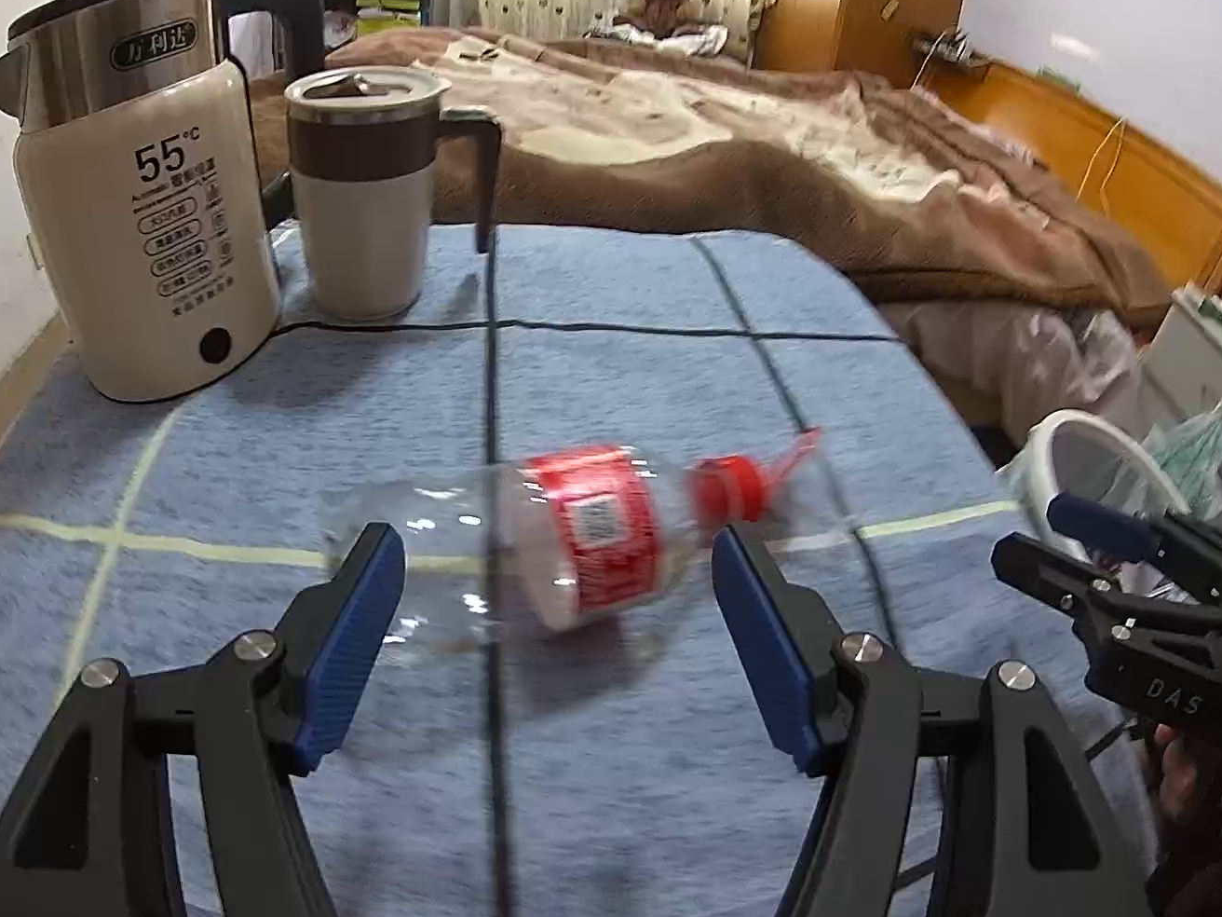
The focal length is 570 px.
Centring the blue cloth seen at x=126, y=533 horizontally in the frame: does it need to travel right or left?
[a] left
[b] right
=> [b]
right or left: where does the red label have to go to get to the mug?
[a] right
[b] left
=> [b]
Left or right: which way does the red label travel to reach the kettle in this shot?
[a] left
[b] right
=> [a]
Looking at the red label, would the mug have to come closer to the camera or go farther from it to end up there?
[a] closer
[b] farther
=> [a]
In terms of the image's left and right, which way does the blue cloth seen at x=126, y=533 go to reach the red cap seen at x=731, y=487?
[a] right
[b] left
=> [a]
